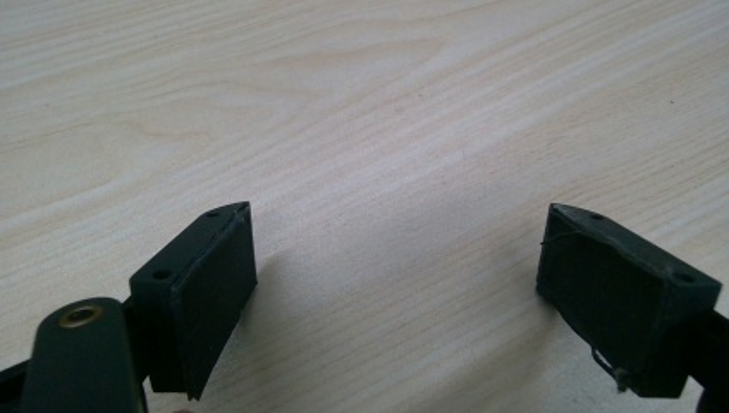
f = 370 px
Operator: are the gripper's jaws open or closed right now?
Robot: they're open, with a clear gap between them.
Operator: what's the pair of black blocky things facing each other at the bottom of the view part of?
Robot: gripper
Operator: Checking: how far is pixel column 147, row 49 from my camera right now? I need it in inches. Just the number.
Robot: 6.0
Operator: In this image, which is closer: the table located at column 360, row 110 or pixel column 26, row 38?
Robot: table located at column 360, row 110
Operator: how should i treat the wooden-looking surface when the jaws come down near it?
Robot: lower them gently and avoid dragging them so the surface doesn't get scratched.
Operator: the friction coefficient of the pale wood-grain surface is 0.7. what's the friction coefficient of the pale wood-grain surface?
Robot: it's 0.7
